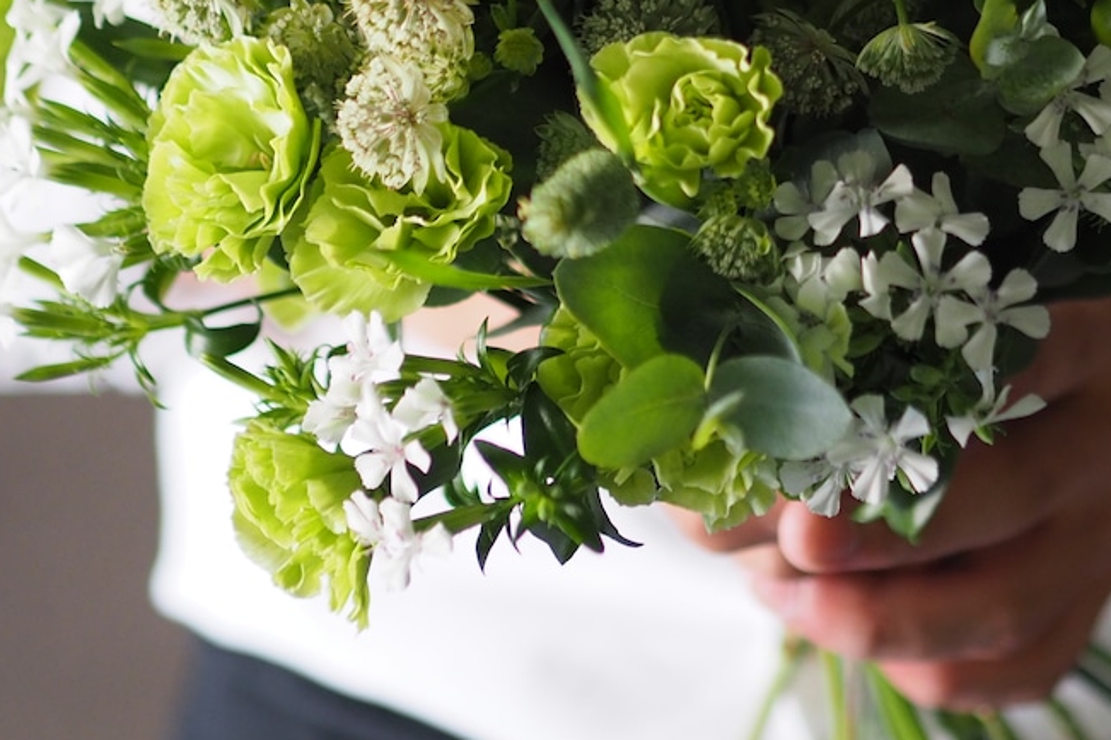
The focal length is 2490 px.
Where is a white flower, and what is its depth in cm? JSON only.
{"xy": [867, 461], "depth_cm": 42.1}
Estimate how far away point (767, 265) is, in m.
0.412
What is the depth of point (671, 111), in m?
0.393
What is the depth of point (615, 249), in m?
0.410
